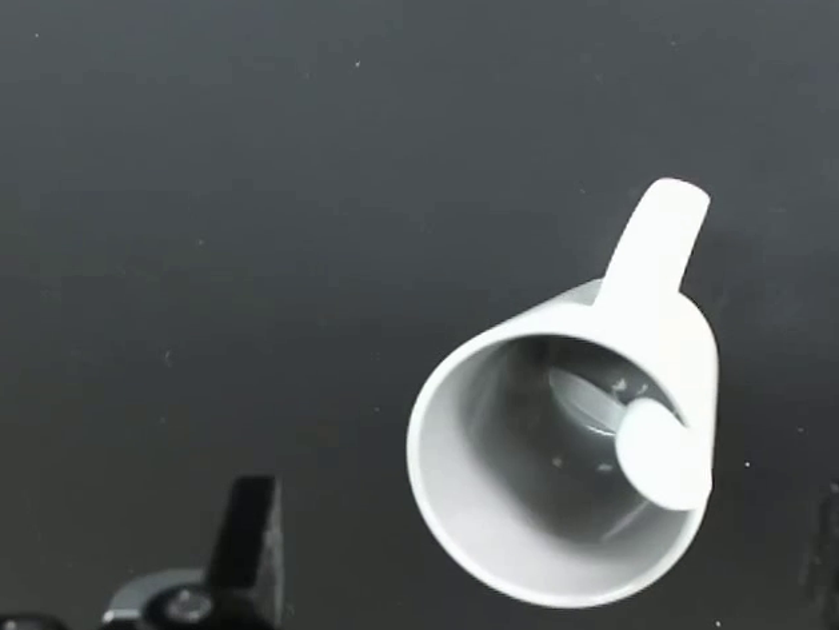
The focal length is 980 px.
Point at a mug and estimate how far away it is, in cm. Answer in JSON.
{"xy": [564, 409], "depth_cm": 38.6}
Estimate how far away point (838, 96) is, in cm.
33.2
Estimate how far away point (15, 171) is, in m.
0.486
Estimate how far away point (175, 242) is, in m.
0.459
